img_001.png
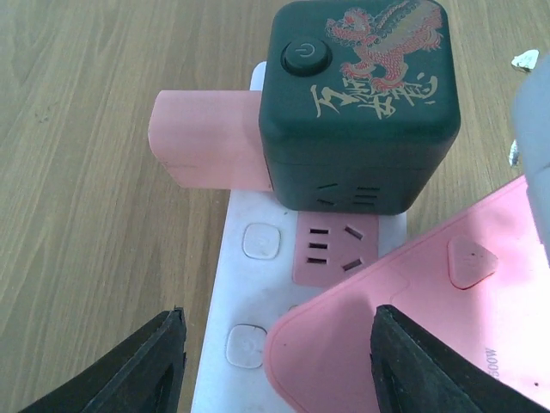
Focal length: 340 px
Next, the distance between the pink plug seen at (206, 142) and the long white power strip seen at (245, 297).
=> About 6.3cm.
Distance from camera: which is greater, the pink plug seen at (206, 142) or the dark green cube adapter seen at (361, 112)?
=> The pink plug.
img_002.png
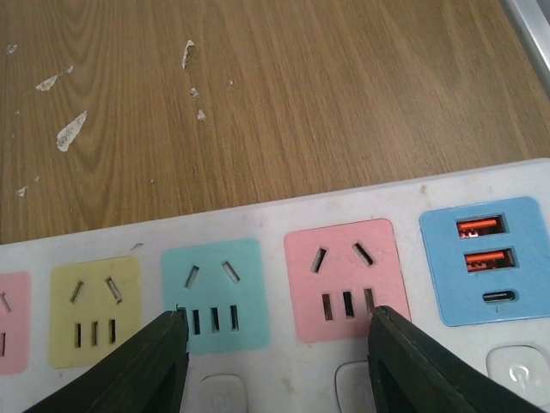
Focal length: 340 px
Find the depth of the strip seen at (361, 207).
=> Roughly 10.5cm.
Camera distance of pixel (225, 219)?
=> It's about 11.2cm away.
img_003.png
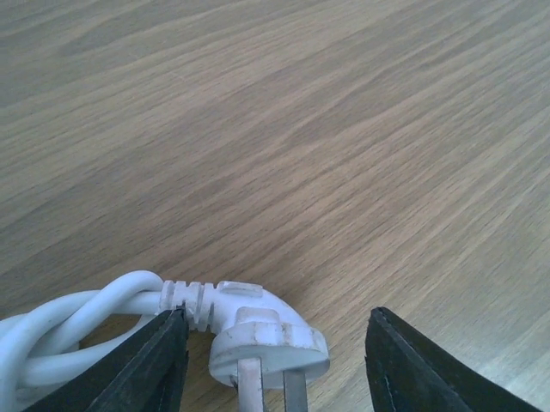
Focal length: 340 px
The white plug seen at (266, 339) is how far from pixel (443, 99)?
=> Approximately 13.1cm.
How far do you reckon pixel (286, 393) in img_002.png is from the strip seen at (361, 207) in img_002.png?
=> Around 5.9cm, point to point.
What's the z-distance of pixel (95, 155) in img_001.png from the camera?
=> Its depth is about 21.2cm.
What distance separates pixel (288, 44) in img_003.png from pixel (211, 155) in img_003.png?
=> Somewhere around 5.9cm.
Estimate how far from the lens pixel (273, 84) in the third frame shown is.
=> Looks like 13.3cm.
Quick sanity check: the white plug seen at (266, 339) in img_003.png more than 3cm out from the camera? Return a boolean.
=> true
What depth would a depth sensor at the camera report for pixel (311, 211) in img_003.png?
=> Close to 12.5cm.
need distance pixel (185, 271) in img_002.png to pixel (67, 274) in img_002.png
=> Approximately 4.4cm.
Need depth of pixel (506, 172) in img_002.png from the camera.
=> 10.0cm from the camera.
